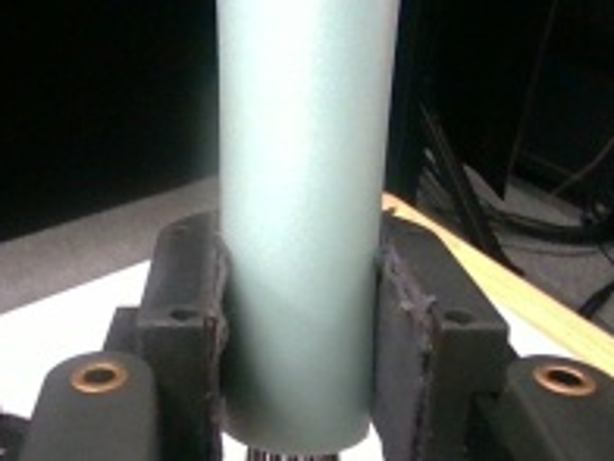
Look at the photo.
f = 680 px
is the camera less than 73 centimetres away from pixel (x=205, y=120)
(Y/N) N
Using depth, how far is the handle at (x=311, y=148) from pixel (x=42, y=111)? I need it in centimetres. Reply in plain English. The distance from the handle at (x=311, y=148) to pixel (x=42, y=111) is 130 centimetres.
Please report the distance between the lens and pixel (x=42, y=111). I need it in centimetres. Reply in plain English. The z-distance from the camera to pixel (x=42, y=111) is 126 centimetres.
